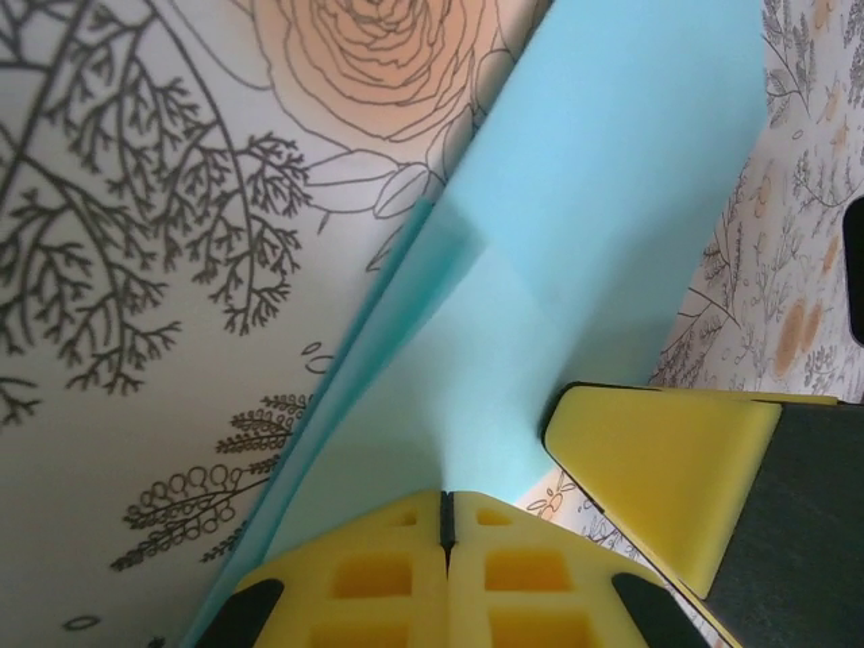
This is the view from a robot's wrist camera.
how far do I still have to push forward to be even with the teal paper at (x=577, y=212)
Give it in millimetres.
About 33 millimeters along the axis.
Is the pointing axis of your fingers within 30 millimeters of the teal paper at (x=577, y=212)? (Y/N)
N
